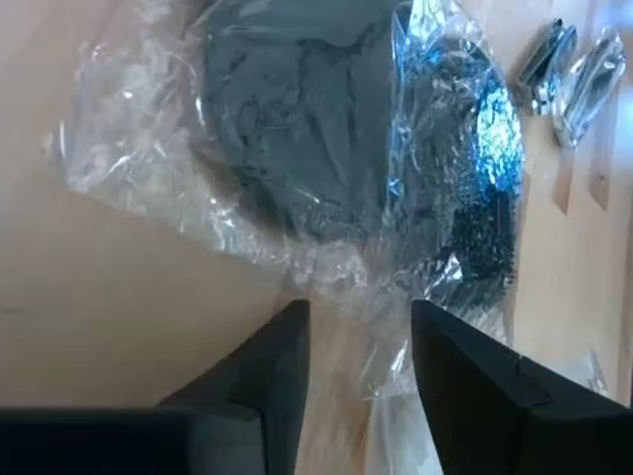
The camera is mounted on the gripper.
Input: Please give distance of the black round discs @ (x=297, y=131) from the spot at pixel (x=157, y=83). Report lengths in m. Reply in plain English.
Output: The spot at pixel (x=157, y=83) lies at a distance from the black round discs @ (x=297, y=131) of about 0.033 metres.
Input: What depth does the camera see the black round discs @ (x=297, y=131) at, in m? Reply in plain English.
Output: The black round discs @ (x=297, y=131) have a depth from the camera of 0.107 metres.
Input: Report the depth value at the spot at pixel (x=233, y=285). Report lengths in m. Reply in plain English.
Output: The photo places the spot at pixel (x=233, y=285) at a depth of 0.101 metres.
Input: Tell me which of the spot at pixel (x=136, y=390) and the spot at pixel (x=611, y=180) is more distant from the lens. Reply in plain English.
Output: Between the spot at pixel (x=136, y=390) and the spot at pixel (x=611, y=180), the one lying at greater depth is the spot at pixel (x=611, y=180).
Input: Which one is more in the foreground, the spot at pixel (x=145, y=139) or the spot at pixel (x=625, y=169)? Reply in plain English.
Output: The nearer to the camera, of the spot at pixel (x=145, y=139) and the spot at pixel (x=625, y=169), is the spot at pixel (x=145, y=139).
Input: Give me the depth of the spot at pixel (x=476, y=333). Report lengths in m. Reply in plain English.
Output: The camera is separated from the spot at pixel (x=476, y=333) by 0.085 metres.
